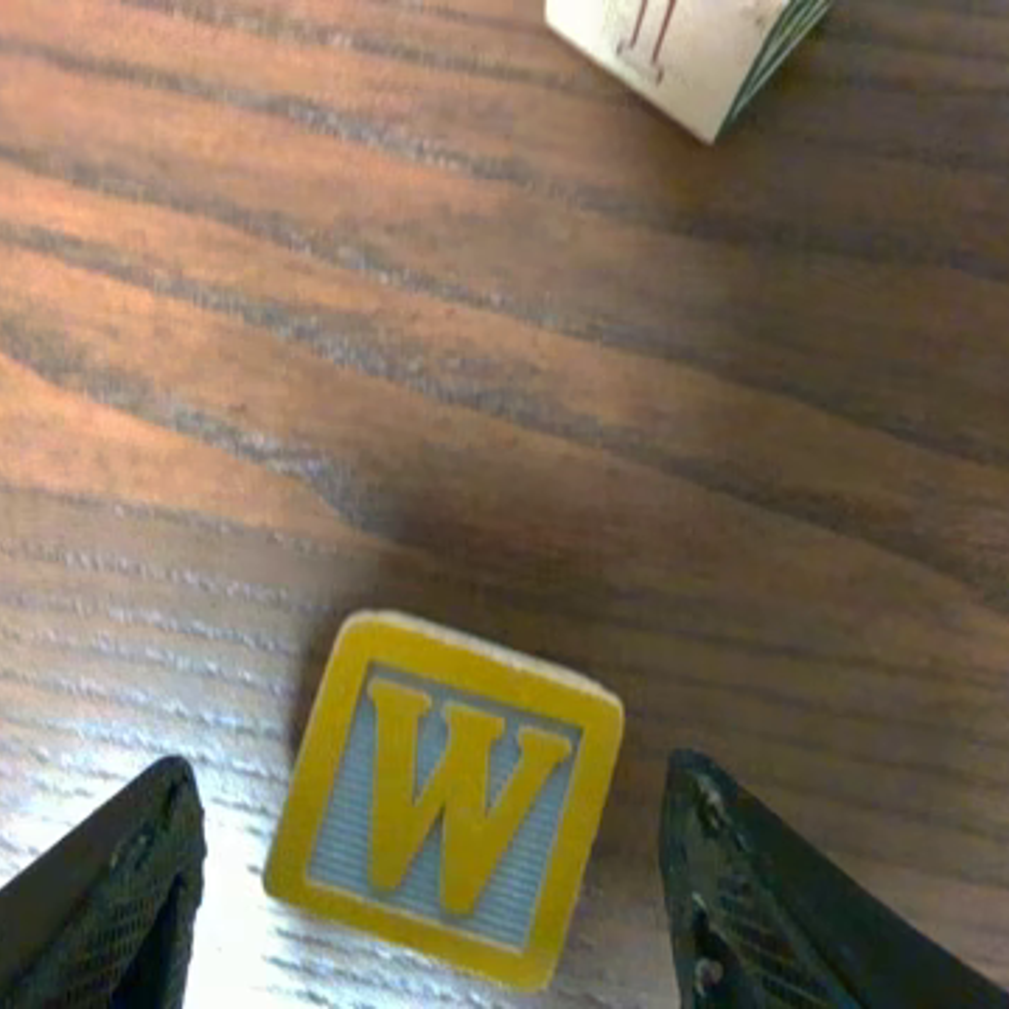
Is the yellow block at (463, 738) small enough across to fit a 6 cm opening? yes
